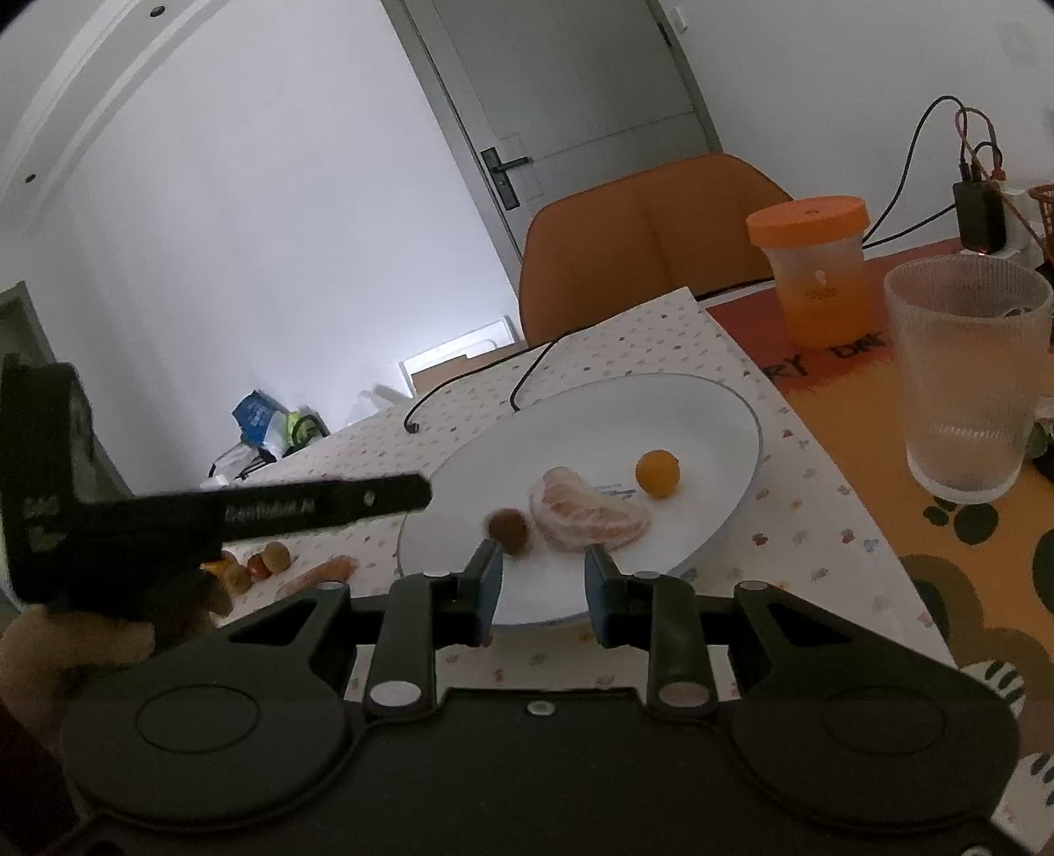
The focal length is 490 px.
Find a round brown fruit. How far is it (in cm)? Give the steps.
Position in the image: (510, 527)
Edges: (486, 532), (528, 532)
Span in the image = 528 - 486 = 42 px
Real span ≈ 2.3 cm
Distance from the camera = focal length · real span / span in the image = 490 · 2.3 / 42 = 26.8 cm
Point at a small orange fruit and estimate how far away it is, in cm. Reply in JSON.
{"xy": [658, 471], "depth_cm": 25.4}
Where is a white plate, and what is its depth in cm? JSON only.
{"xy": [739, 421], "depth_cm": 24.0}
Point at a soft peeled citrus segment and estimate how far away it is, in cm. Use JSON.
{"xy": [585, 516], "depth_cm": 24.6}
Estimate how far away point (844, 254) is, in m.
0.290
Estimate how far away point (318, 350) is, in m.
1.830
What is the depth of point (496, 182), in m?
1.515
